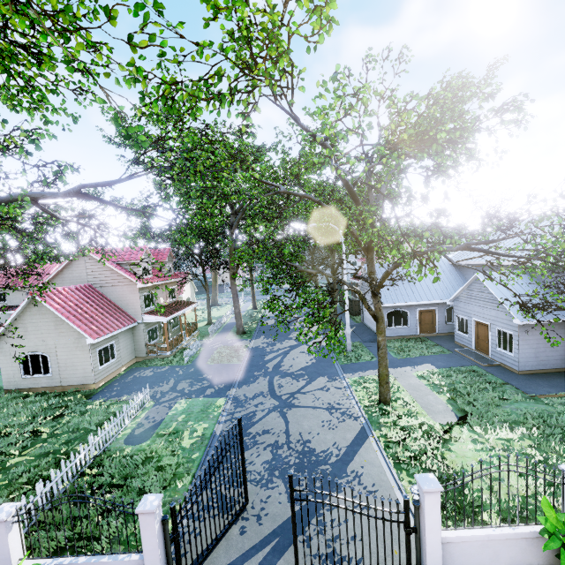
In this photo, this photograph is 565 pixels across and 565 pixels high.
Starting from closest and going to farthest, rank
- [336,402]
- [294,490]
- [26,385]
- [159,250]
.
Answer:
[294,490] < [336,402] < [26,385] < [159,250]

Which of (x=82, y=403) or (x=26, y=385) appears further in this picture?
(x=26, y=385)

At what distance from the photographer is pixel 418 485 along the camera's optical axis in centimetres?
641

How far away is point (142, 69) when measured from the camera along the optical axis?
14.9 ft

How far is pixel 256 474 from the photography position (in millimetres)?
10281

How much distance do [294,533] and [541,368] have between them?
1719 centimetres

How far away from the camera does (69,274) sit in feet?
74.7

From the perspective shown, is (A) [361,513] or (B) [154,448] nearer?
(A) [361,513]

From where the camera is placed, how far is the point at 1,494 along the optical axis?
31.7 ft

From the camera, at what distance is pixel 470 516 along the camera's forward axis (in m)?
8.02

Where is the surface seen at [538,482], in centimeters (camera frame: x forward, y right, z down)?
(855, 776, 605)

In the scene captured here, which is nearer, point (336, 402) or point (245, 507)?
point (245, 507)

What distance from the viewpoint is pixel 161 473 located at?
10.6 m

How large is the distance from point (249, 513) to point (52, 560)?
191 inches

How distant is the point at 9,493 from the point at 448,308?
27857 mm

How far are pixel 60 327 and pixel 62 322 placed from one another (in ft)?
1.02

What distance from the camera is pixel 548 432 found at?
1056cm

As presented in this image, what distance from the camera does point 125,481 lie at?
34.3 ft

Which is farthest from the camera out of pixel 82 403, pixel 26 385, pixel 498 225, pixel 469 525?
pixel 26 385

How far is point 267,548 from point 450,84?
51.2ft

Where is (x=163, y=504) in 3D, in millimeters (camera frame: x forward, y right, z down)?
(9320, -3917, 7325)

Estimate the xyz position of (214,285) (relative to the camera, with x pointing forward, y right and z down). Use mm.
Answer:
(50688, -12117, 554)

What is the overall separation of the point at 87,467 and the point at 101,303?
1349 cm
